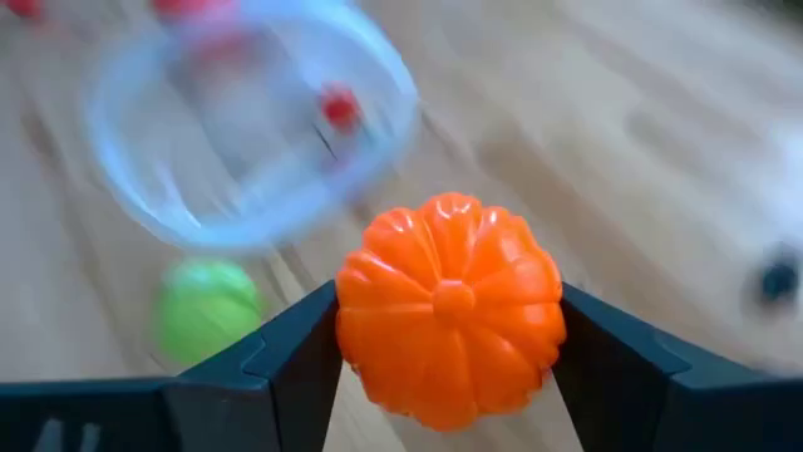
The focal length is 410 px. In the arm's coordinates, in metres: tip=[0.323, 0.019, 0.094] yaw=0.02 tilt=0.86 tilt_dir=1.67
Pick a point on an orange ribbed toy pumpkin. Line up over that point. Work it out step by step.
Orange ribbed toy pumpkin: pixel (448, 312)
Going straight down, the gripper lands at: (448, 298)
Error right in the picture ≈ 0.000 m
Error up in the picture ≈ -0.012 m
Picture right, in the arm's axes = (cos(yaw), sin(yaw)) = (cos(0.02), sin(0.02)) = (1.000, 0.020)
Picture up, in the arm's axes = (-sin(yaw), cos(yaw)) = (-0.020, 1.000)
Move = error right × picture right + error up × picture up = 0.000 × (1.000, 0.020) + (-0.012) × (-0.020, 1.000) = (0.000, -0.012) m
Goal = tip + move = (0.323, 0.019) + (0.000, -0.012) = (0.323, 0.007) m
Distance to move = √(0.000² + (-0.012)²) = 0.012 m
Lined up to begin with (within 0.02 m)? 0.012 < 0.02, so yes
